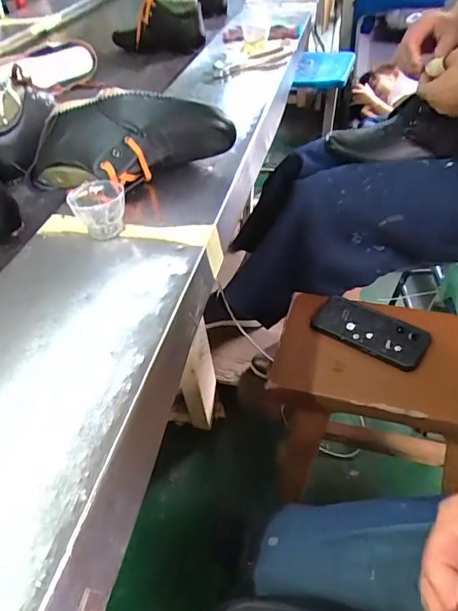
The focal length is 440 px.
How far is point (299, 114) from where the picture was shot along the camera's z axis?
2.053m

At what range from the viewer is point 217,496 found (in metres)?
0.941

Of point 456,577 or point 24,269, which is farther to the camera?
point 24,269

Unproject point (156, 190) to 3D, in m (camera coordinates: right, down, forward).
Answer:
(-0.102, -0.160, 0.615)

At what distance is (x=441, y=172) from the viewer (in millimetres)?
629

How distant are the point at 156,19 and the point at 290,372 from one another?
39.46 inches

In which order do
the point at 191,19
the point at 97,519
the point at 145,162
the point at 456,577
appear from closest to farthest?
the point at 456,577, the point at 97,519, the point at 145,162, the point at 191,19

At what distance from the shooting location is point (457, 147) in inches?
26.66

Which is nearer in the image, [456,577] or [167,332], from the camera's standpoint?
[456,577]

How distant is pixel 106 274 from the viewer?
0.471 meters

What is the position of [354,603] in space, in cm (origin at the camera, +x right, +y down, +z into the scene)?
(10.6, 25.2, 37.3)

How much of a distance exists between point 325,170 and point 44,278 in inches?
18.67

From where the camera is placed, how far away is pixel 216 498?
937 millimetres

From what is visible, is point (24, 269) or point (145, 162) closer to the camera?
point (24, 269)

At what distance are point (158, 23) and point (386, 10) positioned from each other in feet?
3.482

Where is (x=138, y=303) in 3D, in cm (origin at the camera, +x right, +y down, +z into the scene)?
(-8.9, -0.2, 43.8)

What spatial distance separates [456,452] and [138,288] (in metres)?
0.472

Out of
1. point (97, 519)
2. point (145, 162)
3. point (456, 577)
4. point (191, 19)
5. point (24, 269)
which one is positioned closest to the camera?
point (456, 577)

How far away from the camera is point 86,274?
472 mm

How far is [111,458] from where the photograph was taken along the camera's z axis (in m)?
0.319

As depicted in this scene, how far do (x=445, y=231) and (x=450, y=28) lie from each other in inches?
10.91

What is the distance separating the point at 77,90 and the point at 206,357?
0.681m

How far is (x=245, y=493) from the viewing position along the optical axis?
0.952 m
